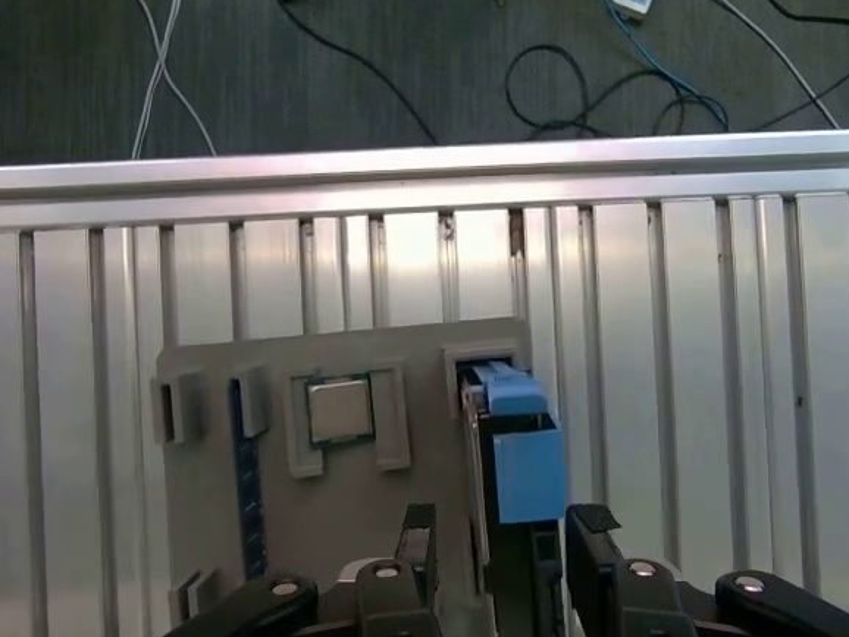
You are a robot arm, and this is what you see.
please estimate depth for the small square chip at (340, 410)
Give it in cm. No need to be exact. Approx. 31 centimeters.
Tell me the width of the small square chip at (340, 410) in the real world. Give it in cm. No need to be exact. Approx. 3 centimeters.
